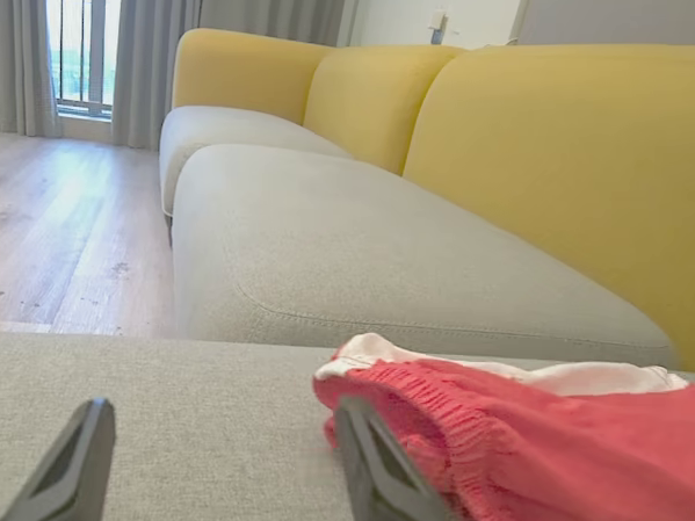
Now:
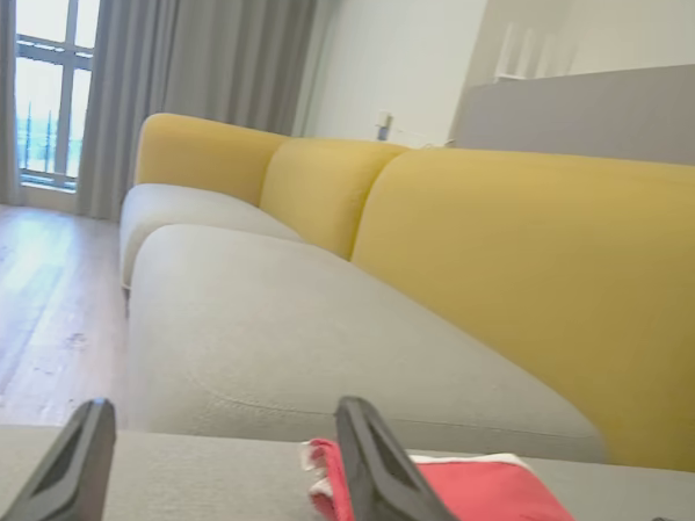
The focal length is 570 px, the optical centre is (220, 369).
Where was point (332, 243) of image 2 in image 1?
[381, 157]
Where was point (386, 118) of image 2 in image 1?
[441, 20]
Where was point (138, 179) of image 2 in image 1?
[175, 102]
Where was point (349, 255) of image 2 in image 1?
[400, 169]
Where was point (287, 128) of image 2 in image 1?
[331, 38]
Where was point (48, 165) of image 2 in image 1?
[83, 94]
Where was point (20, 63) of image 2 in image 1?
out of view
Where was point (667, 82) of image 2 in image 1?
out of view
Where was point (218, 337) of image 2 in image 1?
[266, 250]
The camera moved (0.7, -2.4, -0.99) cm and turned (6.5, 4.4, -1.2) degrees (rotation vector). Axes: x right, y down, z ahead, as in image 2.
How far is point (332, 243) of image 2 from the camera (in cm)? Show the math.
In image 1: (381, 157)
Lens distortion: small
Without the rotation = (381, 157) rotated by (-6.5, -4.4, 1.2) degrees = (334, 234)
Shift in y = 234 − 243 = -9 px, too small to triangulate
Depth ≈ 176.3 cm
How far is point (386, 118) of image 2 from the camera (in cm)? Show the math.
In image 1: (441, 20)
Lens distortion: too large to triangulate
Depth ≈ 223.3 cm
